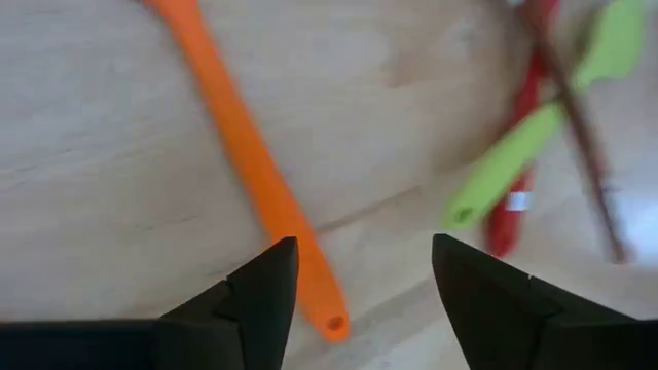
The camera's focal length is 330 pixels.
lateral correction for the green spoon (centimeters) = right 16.2
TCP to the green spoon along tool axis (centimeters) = 12.1
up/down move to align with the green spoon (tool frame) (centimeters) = up 7.1
